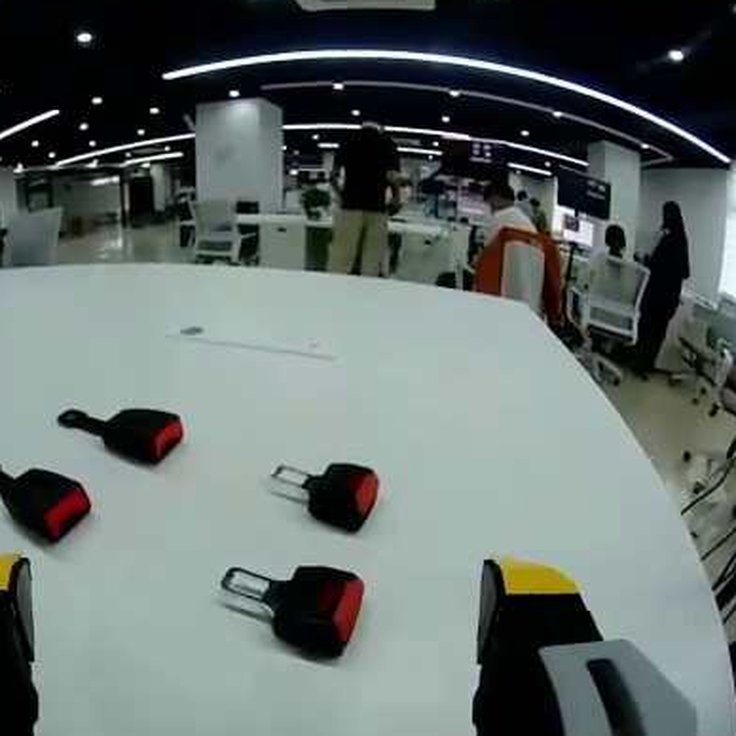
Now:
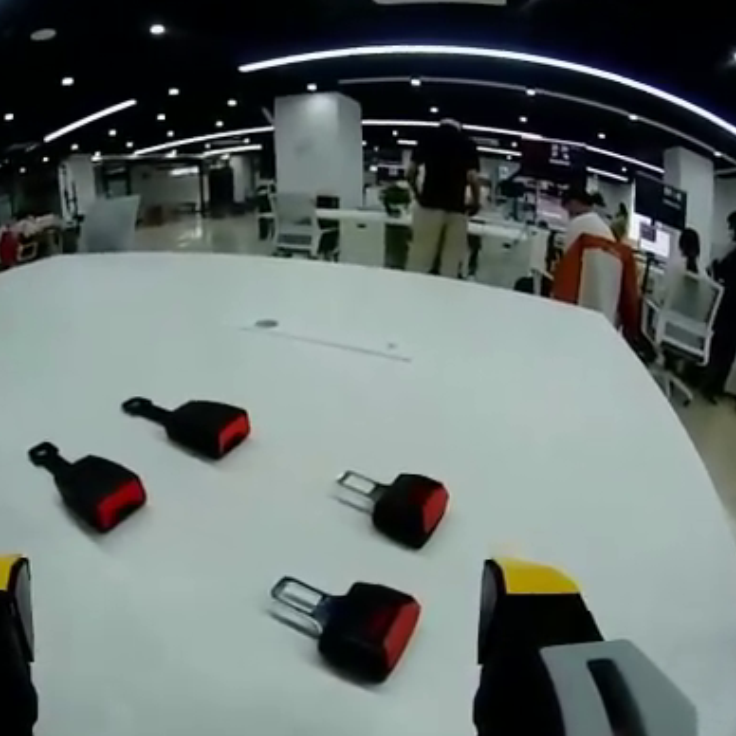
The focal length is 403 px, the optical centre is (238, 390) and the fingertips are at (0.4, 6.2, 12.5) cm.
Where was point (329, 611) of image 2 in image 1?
[278, 596]
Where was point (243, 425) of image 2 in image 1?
[177, 430]
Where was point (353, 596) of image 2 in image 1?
[298, 579]
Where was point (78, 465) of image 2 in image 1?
[21, 479]
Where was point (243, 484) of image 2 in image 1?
[182, 486]
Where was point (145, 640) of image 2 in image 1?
[107, 640]
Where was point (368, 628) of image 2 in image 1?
[318, 607]
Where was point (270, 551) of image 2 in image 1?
[213, 545]
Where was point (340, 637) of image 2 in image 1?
[293, 618]
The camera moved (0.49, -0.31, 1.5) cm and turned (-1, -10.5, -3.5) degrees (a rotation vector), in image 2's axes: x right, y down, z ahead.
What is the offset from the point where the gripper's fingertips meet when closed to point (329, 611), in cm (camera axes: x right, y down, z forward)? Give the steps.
Same point in image 1: (278, 596)
Lens distortion: too large to triangulate
Depth ≈ 20.0 cm
Right of the camera ≈ 5.1 cm
Down from the camera ≈ 12.6 cm
Offset = (right, down, depth) − fingertips = (5.1, 12.6, 20.0) − (0.4, 6.2, 12.5) = (4.7, 6.4, 7.5) cm
Between the fingers? no
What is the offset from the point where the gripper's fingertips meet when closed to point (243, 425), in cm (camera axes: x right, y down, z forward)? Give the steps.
Same point in image 1: (177, 430)
Lens distortion: small
With the camera's turn undone = (177, 430) rotated by (1, 10.5, 3.5) degrees = (249, 421)
Disparity in x = 249 − 243 = 6 px, too small to triangulate
Depth ≈ 38.0 cm
Right of the camera = (x − centre x) × depth ÷ focal length = (243 − 238) × 38.0 ÷ 403 = 0.5 cm
Down from the camera = (y − centre y) × depth ÷ focal length = (425 − 390) × 38.0 ÷ 403 = 3.3 cm
Offset = (right, down, depth) − fingertips = (0.5, 3.3, 38.0) − (0.4, 6.2, 12.5) = (0.1, -2.9, 25.5) cm
Between the fingers? no
